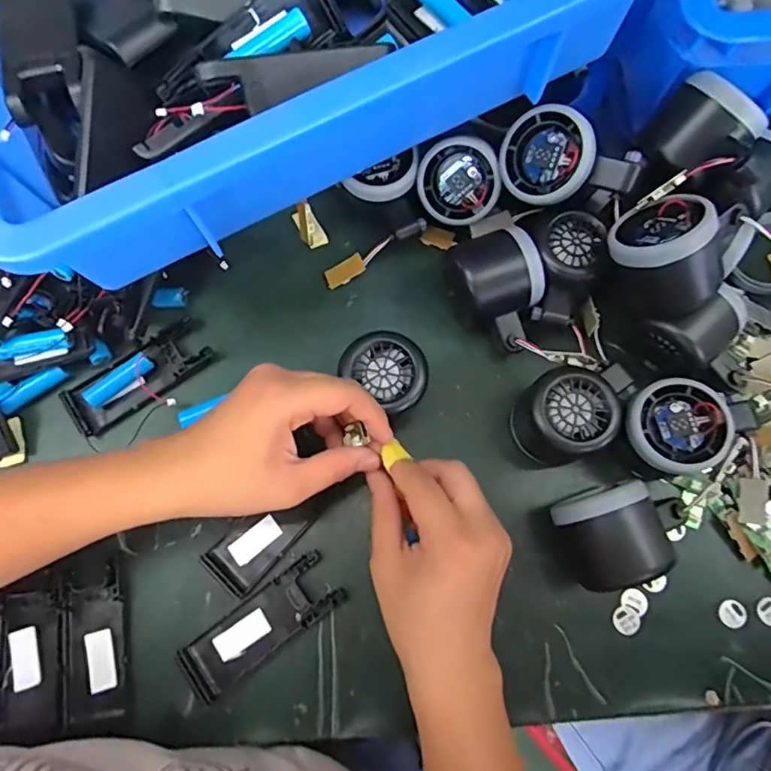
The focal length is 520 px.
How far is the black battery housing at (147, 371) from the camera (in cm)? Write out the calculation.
Edges: (78, 429), (209, 347)
Real size ≈ 11.1 cm
Size in the image = sqrt((209 - 78)^2 + (429 - 347)^2) = 155 px
Depth = focal length * real size / size in the image = 520 * 11.1 / 155 = 37.2 cm
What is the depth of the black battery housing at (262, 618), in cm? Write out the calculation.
Edges: (200, 700), (343, 588)
Real size ≈ 11.6 cm
Size in the image = sqrt((343 - 200)^2 + (700 - 588)^2) = 182 px
Depth = focal length * real size / size in the image = 520 * 11.6 / 182 = 33.1 cm
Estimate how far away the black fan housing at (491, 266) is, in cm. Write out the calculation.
Edges: (455, 284), (540, 257)
Real size ≈ 6.3 cm
Size in the image = sqrt((540 - 455)^2 + (284 - 257)^2) = 89 px
Depth = focal length * real size / size in the image = 520 * 6.3 / 89 = 36.8 cm
